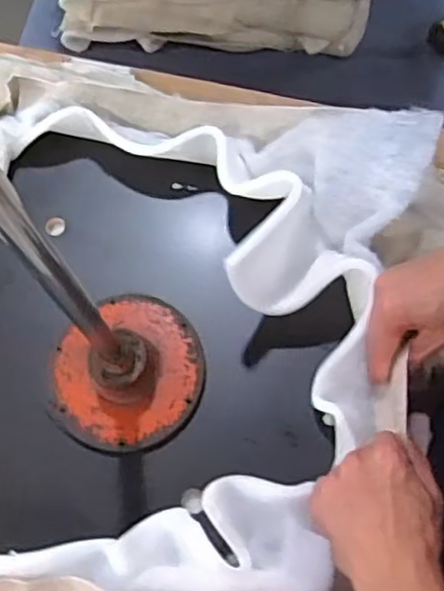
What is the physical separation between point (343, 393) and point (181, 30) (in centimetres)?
76.0

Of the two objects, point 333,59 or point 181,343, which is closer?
point 181,343

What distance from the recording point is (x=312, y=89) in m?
1.129

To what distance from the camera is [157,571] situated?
52.1cm

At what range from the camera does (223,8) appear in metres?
1.064

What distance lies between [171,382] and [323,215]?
21.5cm

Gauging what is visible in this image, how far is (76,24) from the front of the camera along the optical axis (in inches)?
44.47

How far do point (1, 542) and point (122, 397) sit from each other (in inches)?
6.13

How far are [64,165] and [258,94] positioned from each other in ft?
0.872

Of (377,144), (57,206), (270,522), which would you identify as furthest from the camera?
(57,206)

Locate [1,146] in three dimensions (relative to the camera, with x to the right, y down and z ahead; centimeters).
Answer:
(-23.6, -16.0, 70.8)

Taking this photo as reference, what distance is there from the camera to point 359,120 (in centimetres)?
62.6

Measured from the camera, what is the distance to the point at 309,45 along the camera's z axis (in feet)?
3.669

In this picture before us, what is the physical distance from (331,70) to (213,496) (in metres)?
0.826

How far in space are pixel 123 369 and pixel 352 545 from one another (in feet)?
0.781

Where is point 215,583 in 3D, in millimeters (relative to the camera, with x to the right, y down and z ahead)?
(-4, 197, 481)

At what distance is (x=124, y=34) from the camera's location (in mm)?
1136

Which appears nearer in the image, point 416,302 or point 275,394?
point 416,302

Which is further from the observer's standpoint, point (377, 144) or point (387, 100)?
point (387, 100)

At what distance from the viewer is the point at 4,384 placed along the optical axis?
25.50 inches

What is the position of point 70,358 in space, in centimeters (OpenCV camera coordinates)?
(-14.3, 5.9, 64.2)

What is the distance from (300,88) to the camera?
1134mm

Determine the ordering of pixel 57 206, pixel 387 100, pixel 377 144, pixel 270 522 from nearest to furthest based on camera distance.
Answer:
1. pixel 270 522
2. pixel 377 144
3. pixel 57 206
4. pixel 387 100
